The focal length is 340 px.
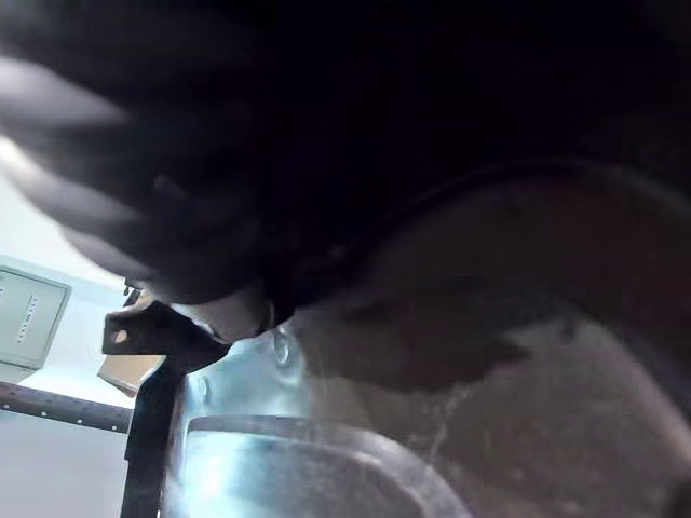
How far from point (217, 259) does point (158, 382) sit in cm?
10.6

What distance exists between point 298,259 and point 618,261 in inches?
3.66

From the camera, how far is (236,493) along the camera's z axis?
0.114 meters

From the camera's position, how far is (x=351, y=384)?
11.5 centimetres

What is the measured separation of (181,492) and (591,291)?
0.488 ft

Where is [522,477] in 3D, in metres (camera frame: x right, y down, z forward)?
(0.048, 0.050, 0.086)

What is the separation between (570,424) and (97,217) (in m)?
0.116

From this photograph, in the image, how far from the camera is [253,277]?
99mm

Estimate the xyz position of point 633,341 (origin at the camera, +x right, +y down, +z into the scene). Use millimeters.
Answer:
(76, 16, 86)

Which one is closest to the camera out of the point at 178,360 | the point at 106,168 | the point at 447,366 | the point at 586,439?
the point at 106,168

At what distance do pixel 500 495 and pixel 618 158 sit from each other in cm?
9.5

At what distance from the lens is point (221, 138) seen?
0.208 feet

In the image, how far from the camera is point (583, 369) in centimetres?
8.8

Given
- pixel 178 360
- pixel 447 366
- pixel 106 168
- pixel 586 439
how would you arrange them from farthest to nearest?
pixel 178 360 → pixel 447 366 → pixel 586 439 → pixel 106 168

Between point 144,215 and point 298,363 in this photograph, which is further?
point 298,363

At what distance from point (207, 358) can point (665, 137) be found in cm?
15.8

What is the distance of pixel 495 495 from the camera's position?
0.293 ft

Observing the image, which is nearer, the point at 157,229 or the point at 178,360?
the point at 157,229

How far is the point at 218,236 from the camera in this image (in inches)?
3.10

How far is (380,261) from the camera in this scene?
118 millimetres

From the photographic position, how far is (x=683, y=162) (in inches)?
3.40

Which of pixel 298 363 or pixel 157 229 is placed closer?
pixel 157 229

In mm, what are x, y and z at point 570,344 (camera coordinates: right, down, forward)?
(64, 18, 91)
